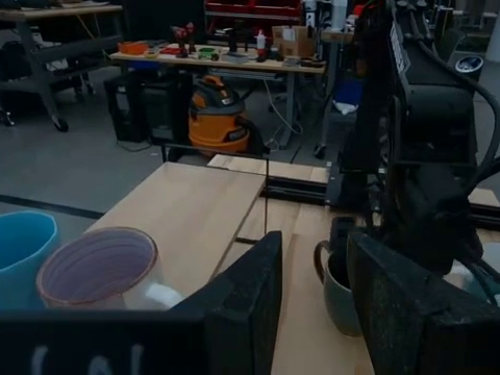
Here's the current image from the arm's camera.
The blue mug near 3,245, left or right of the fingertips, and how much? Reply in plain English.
The arm's lateral step to align the jaws with the blue mug near 3,245 is 281 mm to the left.
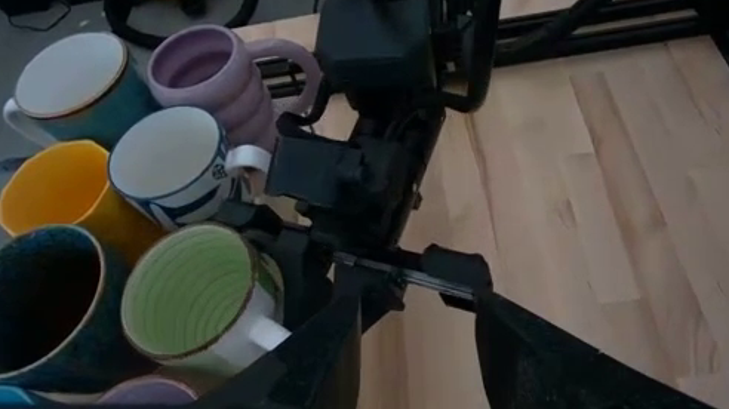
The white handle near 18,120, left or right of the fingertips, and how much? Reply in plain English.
The arm's lateral step to align the jaws with the white handle near 18,120 is 312 mm to the left.
